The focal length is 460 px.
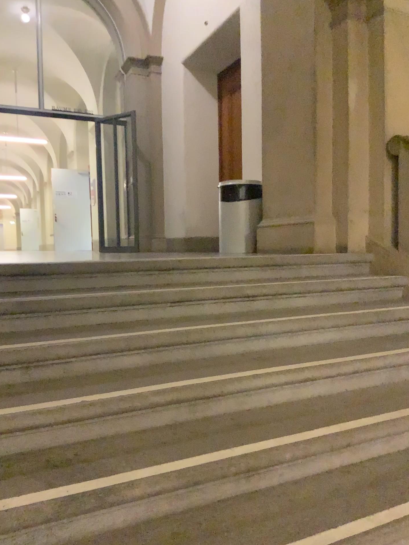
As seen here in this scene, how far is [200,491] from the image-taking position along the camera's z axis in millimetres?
1531

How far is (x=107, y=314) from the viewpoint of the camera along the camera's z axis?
225 centimetres

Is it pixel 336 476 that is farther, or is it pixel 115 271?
pixel 115 271

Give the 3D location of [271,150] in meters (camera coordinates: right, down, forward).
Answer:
(0.58, -1.06, 3.99)

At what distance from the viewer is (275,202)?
3.99 meters

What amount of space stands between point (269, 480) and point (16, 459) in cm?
87

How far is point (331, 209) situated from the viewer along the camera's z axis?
11.5 feet

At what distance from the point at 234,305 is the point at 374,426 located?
0.99 meters

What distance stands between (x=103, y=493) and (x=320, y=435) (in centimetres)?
81

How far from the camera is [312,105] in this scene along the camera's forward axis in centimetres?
348

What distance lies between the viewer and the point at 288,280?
2.98 metres

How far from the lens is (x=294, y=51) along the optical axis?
3.70 m

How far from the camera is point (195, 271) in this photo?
9.50 feet

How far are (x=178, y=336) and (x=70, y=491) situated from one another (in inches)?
38.8

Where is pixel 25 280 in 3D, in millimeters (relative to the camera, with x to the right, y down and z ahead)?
(-936, 40, 2387)

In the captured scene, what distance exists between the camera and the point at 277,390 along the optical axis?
6.60 feet

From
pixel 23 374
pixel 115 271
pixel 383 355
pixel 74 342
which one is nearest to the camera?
pixel 23 374

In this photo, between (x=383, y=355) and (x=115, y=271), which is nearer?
(x=383, y=355)

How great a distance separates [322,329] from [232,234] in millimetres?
2208

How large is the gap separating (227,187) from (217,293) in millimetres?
2113

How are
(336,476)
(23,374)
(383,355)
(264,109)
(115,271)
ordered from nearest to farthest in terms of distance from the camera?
(336,476) < (23,374) < (383,355) < (115,271) < (264,109)

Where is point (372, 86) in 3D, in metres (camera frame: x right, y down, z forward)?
(1.23, -1.36, 3.33)
